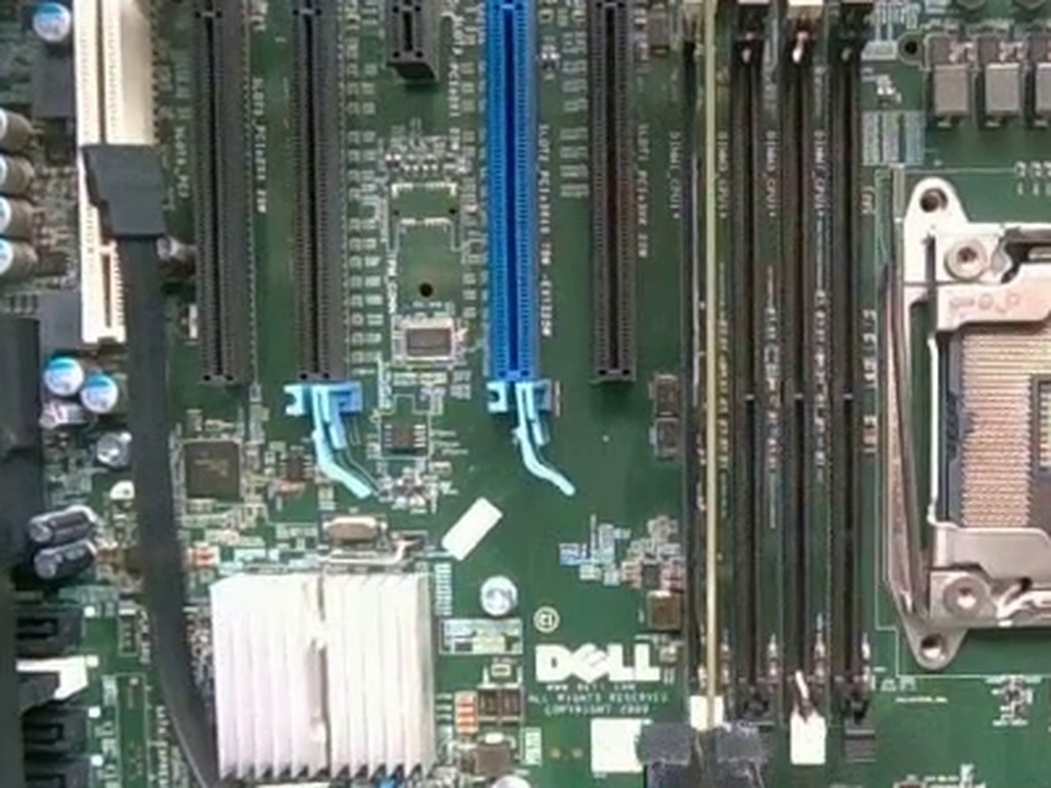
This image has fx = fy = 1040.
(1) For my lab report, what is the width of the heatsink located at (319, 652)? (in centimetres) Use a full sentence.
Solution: To grasp the heatsink located at (319, 652), the gripper must open about 4.5 centimetres.
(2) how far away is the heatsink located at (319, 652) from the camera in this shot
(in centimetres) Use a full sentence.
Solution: Seen from the camera, the heatsink located at (319, 652) lies at a depth of 21.8 centimetres.
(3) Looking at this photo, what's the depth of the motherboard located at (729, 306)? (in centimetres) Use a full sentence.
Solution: The depth of the motherboard located at (729, 306) is 21.8 centimetres.
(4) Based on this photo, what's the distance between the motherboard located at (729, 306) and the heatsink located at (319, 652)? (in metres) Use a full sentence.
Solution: The real-world distance between the motherboard located at (729, 306) and the heatsink located at (319, 652) is approximately 0.113 metres.
